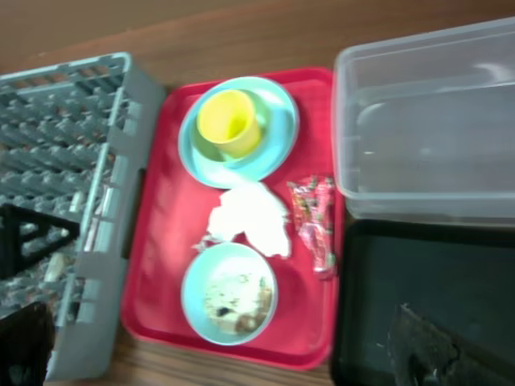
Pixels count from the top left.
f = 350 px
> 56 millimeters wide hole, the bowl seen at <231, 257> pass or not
nope
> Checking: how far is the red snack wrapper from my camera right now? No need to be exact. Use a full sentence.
The estimated depth of the red snack wrapper from the camera is 458 millimeters.
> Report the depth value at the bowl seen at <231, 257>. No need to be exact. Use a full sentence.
Measured from the camera, the bowl seen at <231, 257> is 464 millimeters away.
